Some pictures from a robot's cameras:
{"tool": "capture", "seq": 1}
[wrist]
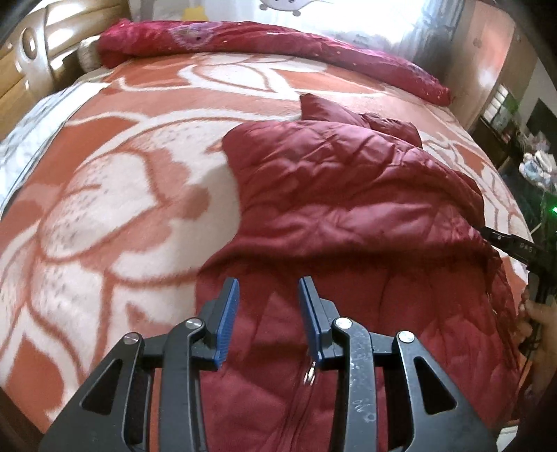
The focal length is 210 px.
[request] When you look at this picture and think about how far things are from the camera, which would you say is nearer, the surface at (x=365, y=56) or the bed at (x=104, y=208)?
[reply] The bed at (x=104, y=208)
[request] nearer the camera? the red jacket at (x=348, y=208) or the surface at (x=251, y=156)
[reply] The red jacket at (x=348, y=208)
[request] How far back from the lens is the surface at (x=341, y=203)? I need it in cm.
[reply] Approx. 17.6 centimetres
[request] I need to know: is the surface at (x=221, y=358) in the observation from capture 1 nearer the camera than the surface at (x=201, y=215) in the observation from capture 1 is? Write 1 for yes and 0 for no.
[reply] 1
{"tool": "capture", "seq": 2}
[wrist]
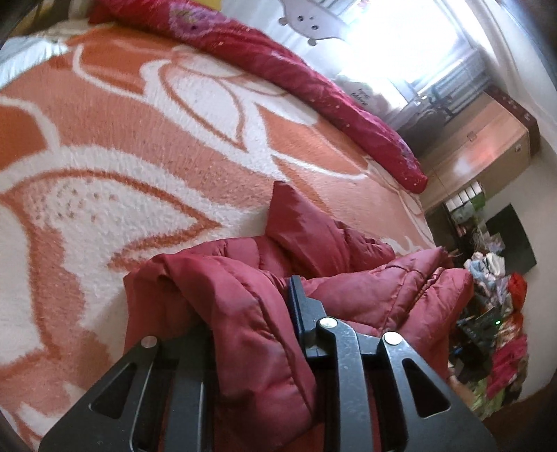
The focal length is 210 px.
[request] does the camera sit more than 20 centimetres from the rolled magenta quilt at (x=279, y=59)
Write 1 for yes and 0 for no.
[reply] 1
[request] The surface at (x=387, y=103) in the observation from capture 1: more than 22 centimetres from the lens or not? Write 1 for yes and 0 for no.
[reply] 1
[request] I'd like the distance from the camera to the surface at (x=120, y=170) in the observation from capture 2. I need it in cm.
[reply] Approx. 19.7 centimetres
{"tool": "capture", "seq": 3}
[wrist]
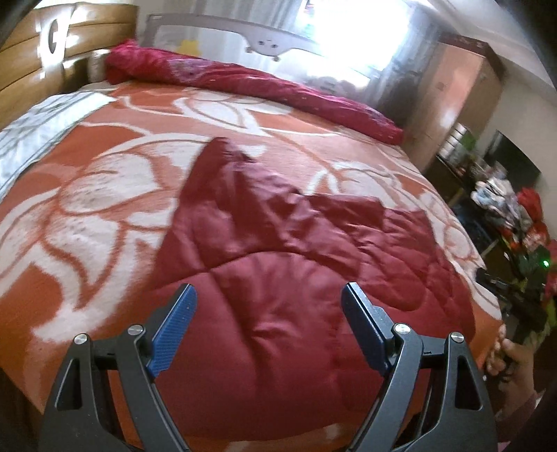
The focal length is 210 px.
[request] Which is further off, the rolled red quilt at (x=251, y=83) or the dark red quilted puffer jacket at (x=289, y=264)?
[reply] The rolled red quilt
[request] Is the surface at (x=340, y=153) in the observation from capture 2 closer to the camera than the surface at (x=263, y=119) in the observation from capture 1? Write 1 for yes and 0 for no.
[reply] 0
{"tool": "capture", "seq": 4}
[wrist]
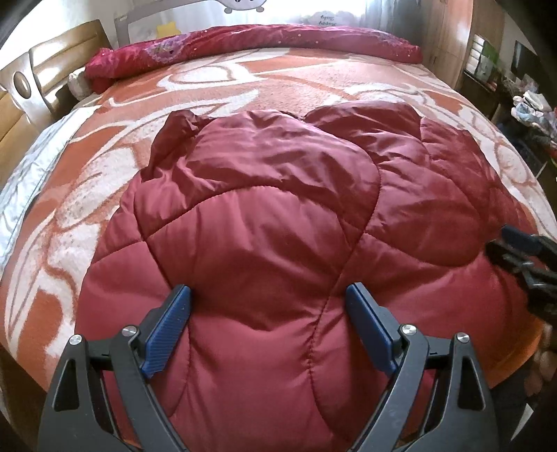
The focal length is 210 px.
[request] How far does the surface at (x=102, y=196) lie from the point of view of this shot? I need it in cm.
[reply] Approx. 27.5 centimetres
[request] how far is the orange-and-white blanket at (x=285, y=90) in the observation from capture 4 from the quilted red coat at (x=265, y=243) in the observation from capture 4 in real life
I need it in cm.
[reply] Approx. 44.0 centimetres
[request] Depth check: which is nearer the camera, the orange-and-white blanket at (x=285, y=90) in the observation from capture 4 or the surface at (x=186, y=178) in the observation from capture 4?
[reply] The surface at (x=186, y=178) in the observation from capture 4
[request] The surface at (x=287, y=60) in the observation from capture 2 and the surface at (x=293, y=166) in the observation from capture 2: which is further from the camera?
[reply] The surface at (x=287, y=60) in the observation from capture 2
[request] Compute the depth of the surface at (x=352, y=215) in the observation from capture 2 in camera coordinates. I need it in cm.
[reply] Approx. 42.8 centimetres
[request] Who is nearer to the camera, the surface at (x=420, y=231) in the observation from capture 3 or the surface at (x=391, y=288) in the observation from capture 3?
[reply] The surface at (x=391, y=288) in the observation from capture 3
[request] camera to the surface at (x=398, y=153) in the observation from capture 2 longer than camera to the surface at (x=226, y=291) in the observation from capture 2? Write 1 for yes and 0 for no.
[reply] 1
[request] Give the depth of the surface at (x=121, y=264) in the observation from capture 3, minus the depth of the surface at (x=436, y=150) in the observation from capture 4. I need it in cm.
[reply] 8.2 centimetres
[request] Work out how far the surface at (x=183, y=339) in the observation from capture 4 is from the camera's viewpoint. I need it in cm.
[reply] Approx. 9.9 centimetres
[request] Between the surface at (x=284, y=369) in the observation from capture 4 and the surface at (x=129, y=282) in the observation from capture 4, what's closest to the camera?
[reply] The surface at (x=284, y=369) in the observation from capture 4
